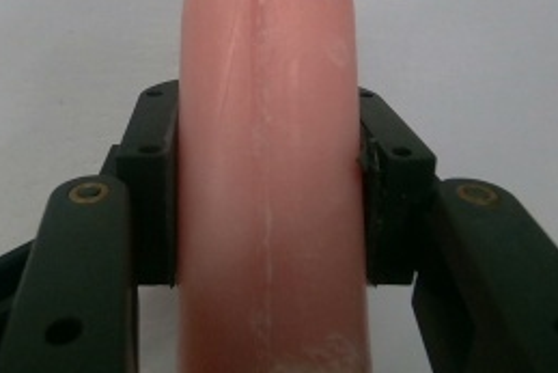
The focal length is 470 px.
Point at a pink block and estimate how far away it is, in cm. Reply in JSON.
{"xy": [272, 255], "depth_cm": 7.6}
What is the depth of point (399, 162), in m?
0.08
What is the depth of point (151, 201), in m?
0.08
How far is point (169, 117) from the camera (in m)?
0.09
